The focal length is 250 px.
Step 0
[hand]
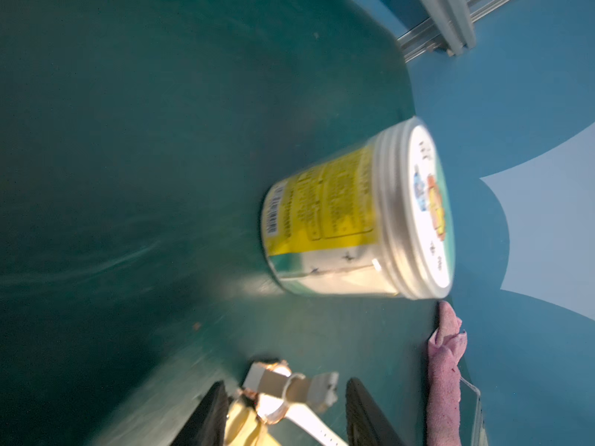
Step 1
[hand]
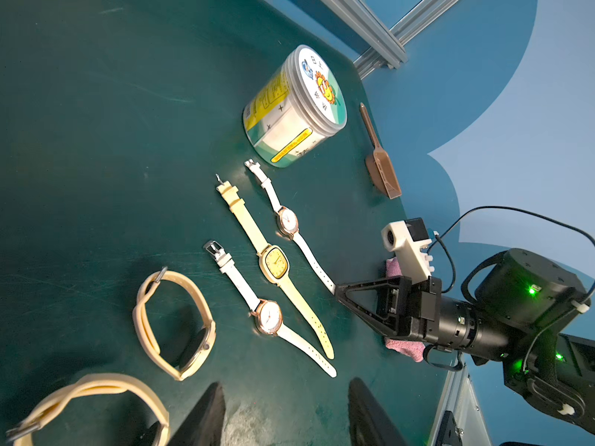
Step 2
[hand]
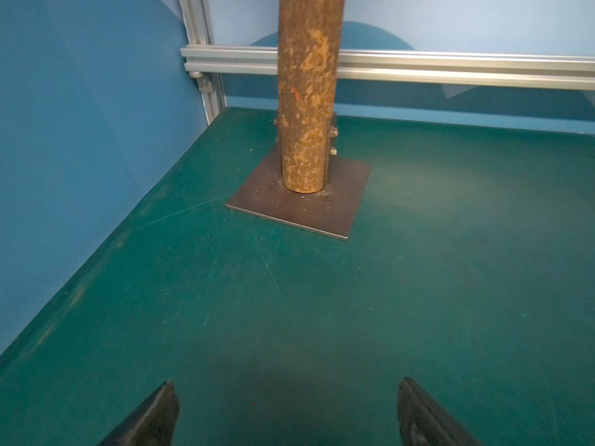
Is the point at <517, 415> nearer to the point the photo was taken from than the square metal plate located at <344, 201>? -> yes
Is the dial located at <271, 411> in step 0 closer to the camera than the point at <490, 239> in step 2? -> yes
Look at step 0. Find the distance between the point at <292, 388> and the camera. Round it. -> about 11 cm
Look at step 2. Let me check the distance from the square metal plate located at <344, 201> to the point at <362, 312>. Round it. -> about 13 cm
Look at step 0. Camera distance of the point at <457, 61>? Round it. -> about 47 cm
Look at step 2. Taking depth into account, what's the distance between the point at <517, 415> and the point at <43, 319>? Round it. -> about 35 cm
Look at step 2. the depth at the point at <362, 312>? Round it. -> about 20 cm
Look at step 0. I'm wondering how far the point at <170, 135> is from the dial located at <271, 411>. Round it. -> about 15 cm
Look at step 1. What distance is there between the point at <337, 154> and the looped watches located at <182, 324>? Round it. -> about 35 cm
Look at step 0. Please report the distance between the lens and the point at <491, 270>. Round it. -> about 51 cm
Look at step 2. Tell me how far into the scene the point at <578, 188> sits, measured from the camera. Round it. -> about 31 cm
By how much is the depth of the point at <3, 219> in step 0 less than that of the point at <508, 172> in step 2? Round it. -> 25 cm
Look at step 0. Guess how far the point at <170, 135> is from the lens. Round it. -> about 12 cm
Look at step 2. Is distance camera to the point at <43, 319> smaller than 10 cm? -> no
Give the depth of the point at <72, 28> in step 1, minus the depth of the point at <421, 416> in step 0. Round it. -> -12 cm
